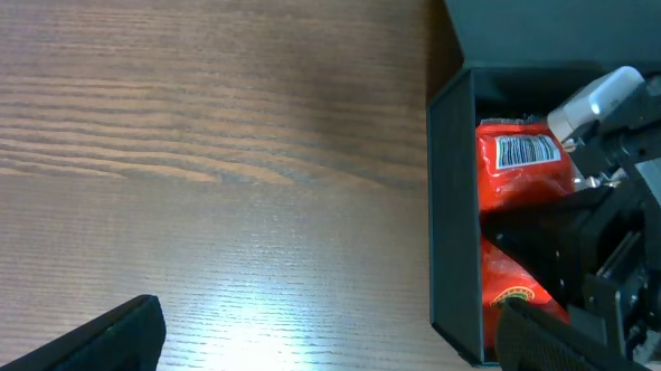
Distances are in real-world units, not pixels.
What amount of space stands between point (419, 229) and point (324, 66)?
0.511 ft

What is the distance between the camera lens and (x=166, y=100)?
0.29 m

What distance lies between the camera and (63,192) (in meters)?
0.28

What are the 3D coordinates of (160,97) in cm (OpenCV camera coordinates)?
(-13.9, -7.2, 29.4)

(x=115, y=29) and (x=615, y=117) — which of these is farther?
(x=115, y=29)

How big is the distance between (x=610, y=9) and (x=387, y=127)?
175 millimetres

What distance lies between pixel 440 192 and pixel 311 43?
0.530 ft

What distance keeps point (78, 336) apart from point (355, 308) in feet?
0.79

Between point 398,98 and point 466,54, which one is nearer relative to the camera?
point 466,54

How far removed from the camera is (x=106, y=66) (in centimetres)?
29.4

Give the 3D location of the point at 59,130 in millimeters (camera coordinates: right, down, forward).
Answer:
(-218, -45, 288)

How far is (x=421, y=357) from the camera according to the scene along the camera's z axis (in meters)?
0.29

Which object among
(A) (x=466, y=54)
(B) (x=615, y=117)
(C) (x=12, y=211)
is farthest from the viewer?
(C) (x=12, y=211)

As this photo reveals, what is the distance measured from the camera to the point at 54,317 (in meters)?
0.28

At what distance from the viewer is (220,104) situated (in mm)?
296

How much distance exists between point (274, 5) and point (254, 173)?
0.14m

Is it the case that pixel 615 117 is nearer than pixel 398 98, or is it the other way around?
pixel 615 117

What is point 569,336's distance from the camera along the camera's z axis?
2.80 inches

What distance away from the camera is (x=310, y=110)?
0.30 m

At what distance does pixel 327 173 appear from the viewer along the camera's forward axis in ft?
0.97

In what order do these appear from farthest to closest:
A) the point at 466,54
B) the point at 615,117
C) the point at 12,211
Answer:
the point at 12,211 > the point at 466,54 > the point at 615,117

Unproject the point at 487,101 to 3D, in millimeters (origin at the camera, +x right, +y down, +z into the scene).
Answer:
(118, -64, 273)

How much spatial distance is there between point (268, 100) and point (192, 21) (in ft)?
0.30
